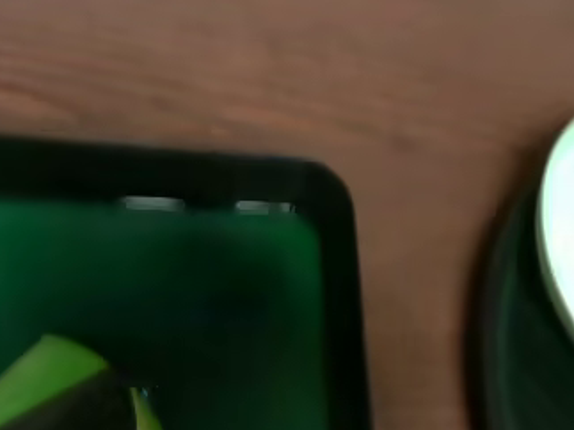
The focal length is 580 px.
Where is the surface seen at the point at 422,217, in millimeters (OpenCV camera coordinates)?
(72, 1, 302)

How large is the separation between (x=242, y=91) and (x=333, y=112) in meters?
0.051

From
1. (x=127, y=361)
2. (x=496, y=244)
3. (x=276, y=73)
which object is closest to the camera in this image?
(x=127, y=361)

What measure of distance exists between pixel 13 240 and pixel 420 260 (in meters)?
0.183

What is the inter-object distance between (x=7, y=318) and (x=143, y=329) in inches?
1.95

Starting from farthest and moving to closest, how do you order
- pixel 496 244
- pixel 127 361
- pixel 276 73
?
1. pixel 276 73
2. pixel 496 244
3. pixel 127 361

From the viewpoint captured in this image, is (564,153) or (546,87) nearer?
(564,153)

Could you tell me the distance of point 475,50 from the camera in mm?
374

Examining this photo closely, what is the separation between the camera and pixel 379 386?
255 mm

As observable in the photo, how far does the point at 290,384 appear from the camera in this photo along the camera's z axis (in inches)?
9.79

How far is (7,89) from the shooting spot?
303 millimetres

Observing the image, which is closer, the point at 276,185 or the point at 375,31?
the point at 276,185

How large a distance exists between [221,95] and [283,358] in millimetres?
147

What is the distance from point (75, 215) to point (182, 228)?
0.148ft

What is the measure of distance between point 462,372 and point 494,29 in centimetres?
25.1

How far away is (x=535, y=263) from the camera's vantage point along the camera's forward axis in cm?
29.1

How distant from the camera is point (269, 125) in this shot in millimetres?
316

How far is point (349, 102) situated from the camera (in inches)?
13.12

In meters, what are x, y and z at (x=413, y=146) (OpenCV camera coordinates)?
(0.073, -0.039, 0.325)

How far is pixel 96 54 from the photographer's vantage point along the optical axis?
32.2 cm

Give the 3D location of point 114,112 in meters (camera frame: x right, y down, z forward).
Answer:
(-0.084, -0.051, 0.305)

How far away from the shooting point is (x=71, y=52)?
1.051ft
